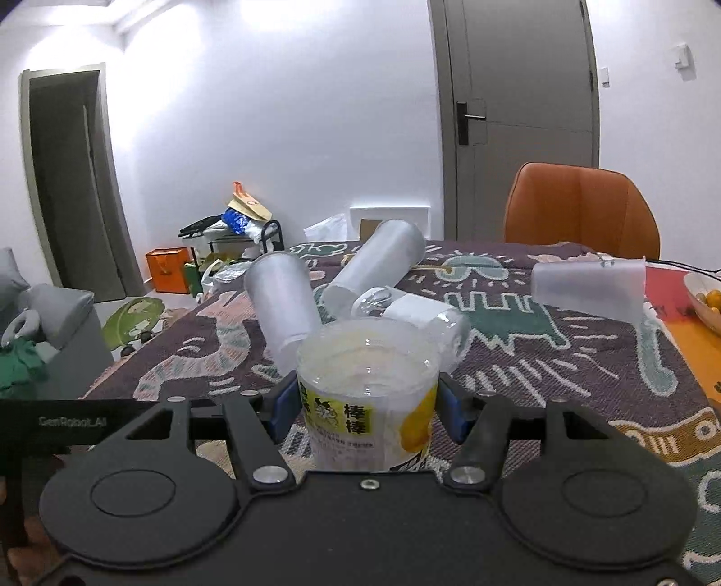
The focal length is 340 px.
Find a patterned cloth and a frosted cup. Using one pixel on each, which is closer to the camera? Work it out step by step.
Patterned cloth: at (531, 353), depth ≈ 31.7 cm
Frosted cup: at (276, 281), depth ≈ 36.1 cm
Compare the depths: 31.7 < 36.1
Closer to the camera: patterned cloth
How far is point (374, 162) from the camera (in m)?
1.735
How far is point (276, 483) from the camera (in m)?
0.054
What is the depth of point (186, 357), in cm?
35.7
